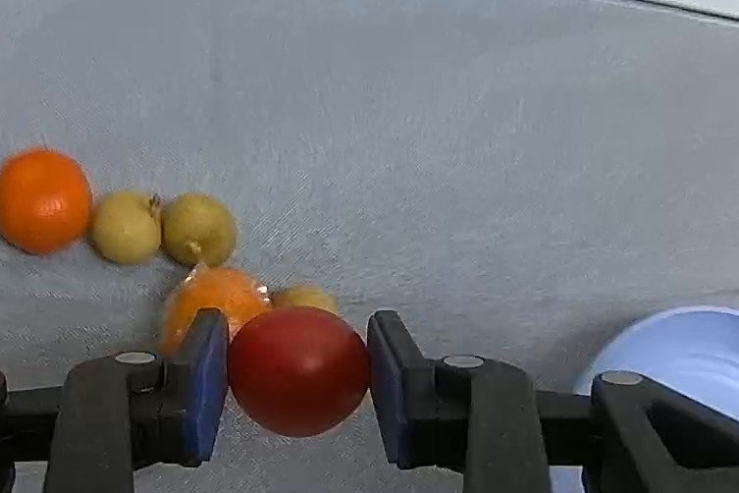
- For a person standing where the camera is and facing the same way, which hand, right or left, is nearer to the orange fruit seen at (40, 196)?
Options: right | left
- left
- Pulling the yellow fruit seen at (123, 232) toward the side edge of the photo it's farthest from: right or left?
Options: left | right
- right
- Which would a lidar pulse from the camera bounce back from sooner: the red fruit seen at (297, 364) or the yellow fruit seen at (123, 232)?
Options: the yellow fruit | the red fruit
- the red fruit
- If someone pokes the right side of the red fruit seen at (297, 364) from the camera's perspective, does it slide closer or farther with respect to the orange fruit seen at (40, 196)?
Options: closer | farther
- closer
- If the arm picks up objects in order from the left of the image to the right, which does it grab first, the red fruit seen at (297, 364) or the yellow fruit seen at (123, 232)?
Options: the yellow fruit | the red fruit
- the yellow fruit
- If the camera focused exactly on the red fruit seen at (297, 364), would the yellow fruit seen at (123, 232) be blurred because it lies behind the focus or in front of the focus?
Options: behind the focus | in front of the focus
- behind the focus
